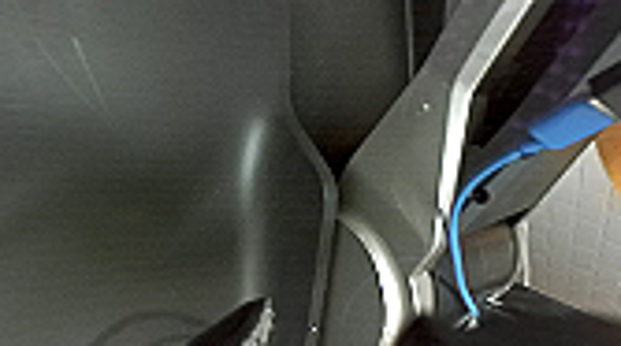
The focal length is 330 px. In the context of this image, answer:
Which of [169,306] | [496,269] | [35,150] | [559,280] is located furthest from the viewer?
[559,280]

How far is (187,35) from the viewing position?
0.176m

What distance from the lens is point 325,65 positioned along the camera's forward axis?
280mm

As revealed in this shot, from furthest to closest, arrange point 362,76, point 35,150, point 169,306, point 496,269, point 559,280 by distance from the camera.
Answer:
point 559,280, point 362,76, point 496,269, point 169,306, point 35,150

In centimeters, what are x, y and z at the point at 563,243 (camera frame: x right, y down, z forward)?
(101.9, 28.5, 133.6)

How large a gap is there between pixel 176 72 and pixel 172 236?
0.087 metres

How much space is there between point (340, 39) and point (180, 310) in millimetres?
241

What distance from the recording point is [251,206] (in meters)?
0.208

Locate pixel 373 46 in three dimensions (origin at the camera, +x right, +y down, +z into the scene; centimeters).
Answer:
(5.9, -11.9, 31.8)

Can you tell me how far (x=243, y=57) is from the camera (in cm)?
19.8

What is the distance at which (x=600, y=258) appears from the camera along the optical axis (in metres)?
1.254

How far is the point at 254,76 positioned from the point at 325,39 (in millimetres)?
103

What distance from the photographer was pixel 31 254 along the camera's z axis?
14.3 cm

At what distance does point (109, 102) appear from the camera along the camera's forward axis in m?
0.156

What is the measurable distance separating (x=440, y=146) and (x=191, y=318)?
0.557ft

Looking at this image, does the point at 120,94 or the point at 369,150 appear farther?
the point at 369,150

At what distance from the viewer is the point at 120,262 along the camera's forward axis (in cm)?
16.6

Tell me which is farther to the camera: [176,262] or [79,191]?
[176,262]

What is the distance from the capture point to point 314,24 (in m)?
0.272

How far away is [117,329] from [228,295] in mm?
62

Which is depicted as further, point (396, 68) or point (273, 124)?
point (396, 68)

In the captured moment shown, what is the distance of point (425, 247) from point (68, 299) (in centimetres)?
17.8

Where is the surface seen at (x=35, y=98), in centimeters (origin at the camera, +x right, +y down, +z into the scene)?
(-11.5, -3.1, 13.9)
